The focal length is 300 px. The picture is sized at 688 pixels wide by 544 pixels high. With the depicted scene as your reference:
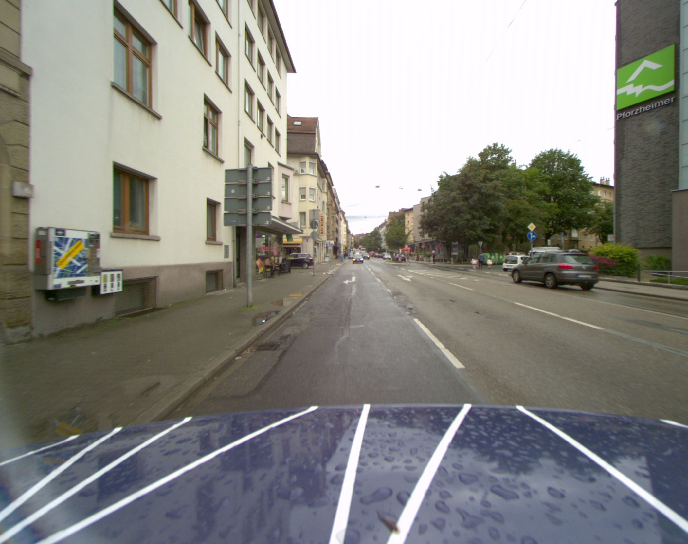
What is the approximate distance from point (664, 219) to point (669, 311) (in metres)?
14.5

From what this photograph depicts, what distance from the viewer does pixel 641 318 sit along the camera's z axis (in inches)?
282

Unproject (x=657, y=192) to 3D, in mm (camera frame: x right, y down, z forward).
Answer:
(20001, -5064, 17088)

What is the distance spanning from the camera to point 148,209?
326 inches

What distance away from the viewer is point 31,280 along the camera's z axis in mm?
5248

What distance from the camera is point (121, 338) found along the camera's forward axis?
6.18m

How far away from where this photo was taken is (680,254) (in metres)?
15.0

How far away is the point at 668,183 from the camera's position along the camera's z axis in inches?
653

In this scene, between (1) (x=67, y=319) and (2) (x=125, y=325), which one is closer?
(1) (x=67, y=319)

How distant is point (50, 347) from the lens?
223 inches

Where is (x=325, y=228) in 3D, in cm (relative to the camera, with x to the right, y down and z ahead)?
(-257, -684, 4677)

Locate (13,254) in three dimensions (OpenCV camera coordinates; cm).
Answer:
(-514, -29, 513)

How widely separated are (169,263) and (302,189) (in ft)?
96.1

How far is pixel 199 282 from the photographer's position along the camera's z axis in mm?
10628

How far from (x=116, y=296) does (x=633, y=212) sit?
2719cm

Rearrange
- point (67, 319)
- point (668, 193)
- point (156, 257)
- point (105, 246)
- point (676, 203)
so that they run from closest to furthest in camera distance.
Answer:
point (67, 319) → point (105, 246) → point (156, 257) → point (676, 203) → point (668, 193)

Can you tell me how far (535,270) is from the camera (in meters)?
13.2

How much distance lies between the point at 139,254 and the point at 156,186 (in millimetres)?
1936

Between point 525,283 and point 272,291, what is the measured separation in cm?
1184

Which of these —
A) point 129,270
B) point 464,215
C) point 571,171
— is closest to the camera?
point 129,270

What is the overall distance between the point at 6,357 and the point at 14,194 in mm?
2466

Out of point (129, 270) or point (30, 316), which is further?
point (129, 270)

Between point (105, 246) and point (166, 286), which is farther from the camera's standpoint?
point (166, 286)
